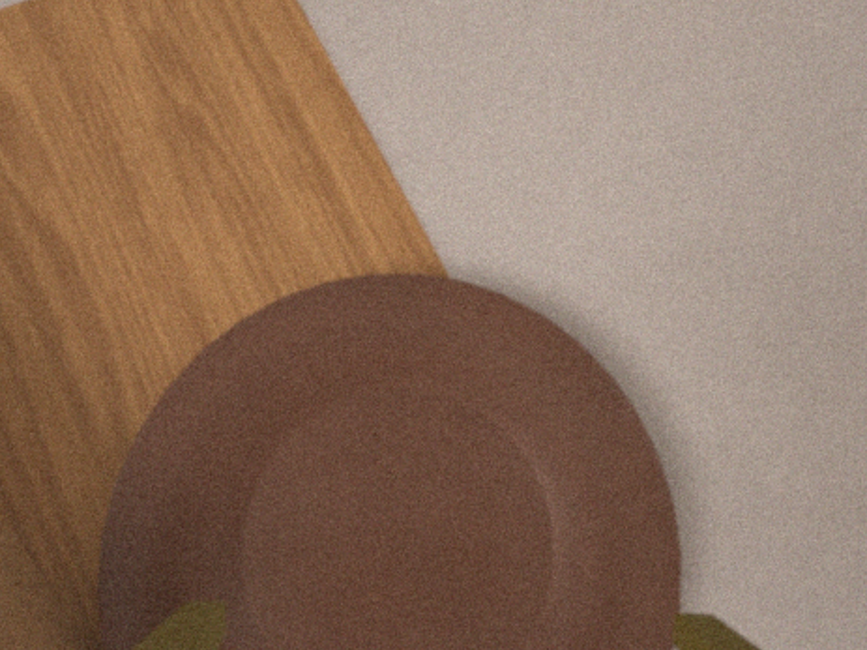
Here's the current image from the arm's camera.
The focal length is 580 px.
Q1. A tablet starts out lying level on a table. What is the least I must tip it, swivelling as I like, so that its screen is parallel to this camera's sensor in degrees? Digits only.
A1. 16

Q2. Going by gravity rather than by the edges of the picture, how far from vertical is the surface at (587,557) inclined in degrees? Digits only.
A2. 68

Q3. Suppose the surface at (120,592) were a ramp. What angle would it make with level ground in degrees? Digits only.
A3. 14

